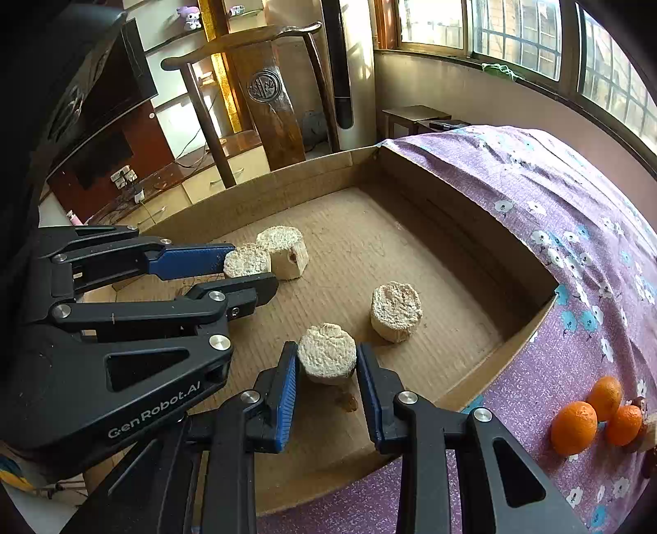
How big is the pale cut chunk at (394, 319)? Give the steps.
Physical size ≈ 3.2 cm
Opposite edges: (392, 341), (400, 283)
Size in pixels = √((400 − 392)² + (341 − 283)²) = 59 px
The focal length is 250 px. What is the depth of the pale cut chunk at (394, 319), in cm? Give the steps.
Depth = focal length × physical size ÷ size in pixels = 250 × 3.2 ÷ 59 = 13.6 cm
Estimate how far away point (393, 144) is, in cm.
27.8
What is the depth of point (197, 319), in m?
0.080
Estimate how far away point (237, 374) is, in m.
0.132
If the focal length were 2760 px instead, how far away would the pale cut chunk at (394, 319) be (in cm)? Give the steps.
Depth = focal length × physical size ÷ size in pixels = 2760 × 3.2 ÷ 59 = 149.7 cm
